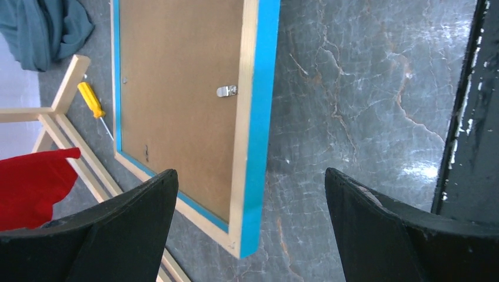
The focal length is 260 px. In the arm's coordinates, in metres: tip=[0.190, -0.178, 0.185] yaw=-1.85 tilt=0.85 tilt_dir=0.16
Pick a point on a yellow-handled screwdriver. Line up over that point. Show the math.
Yellow-handled screwdriver: at (83, 86)
Spot straight below the gripper: (315, 139)
Offset right in the image ≈ -0.401 m
Offset up in the image ≈ 0.079 m
Image right, in the arm's axes = (cos(yaw), sin(yaw)) = (cos(-1.85), sin(-1.85)) = (-0.276, -0.961)
Image up, in the arm's axes = (-sin(yaw), cos(yaw)) = (0.961, -0.276)
Move = offset right * image right + offset up * image up = -0.401 * (-0.276, -0.961) + 0.079 * (0.961, -0.276) = (0.187, 0.364) m
New position = tip + move = (0.190, -0.178) + (0.187, 0.364) = (0.377, 0.186) m
Distance to move = sqrt(0.187^2 + 0.364^2) = 0.409 m
Already lined up (within 0.02 m)? 0.409 >= 0.02, so no
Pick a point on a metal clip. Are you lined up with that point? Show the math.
Metal clip: at (226, 91)
Spot straight below the gripper: (315, 139)
Offset right in the image ≈ -0.042 m
Offset up in the image ≈ 0.051 m
Image right, in the arm's axes = (cos(yaw), sin(yaw)) = (cos(-1.85), sin(-1.85)) = (-0.276, -0.961)
Image up, in the arm's axes = (-sin(yaw), cos(yaw)) = (0.961, -0.276)
Move = offset right * image right + offset up * image up = -0.042 * (-0.276, -0.961) + 0.051 * (0.961, -0.276) = (0.061, 0.026) m
New position = tip + move = (0.190, -0.178) + (0.061, 0.026) = (0.251, -0.152) m
Distance to move = sqrt(0.061^2 + 0.026^2) = 0.066 m
Lined up (within 0.02 m)? 0.066 >= 0.02, so no
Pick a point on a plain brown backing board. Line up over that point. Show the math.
Plain brown backing board: at (180, 36)
Spot straight below the gripper: (315, 139)
Offset right in the image ≈ -0.114 m
Offset up in the image ≈ 0.110 m
Image right, in the arm's axes = (cos(yaw), sin(yaw)) = (cos(-1.85), sin(-1.85)) = (-0.276, -0.961)
Image up, in the arm's axes = (-sin(yaw), cos(yaw)) = (0.961, -0.276)
Move = offset right * image right + offset up * image up = -0.114 * (-0.276, -0.961) + 0.110 * (0.961, -0.276) = (0.137, 0.079) m
New position = tip + move = (0.190, -0.178) + (0.137, 0.079) = (0.327, -0.099) m
Distance to move = sqrt(0.137^2 + 0.079^2) = 0.158 m
Already lined up (within 0.02 m)? 0.158 >= 0.02, so no
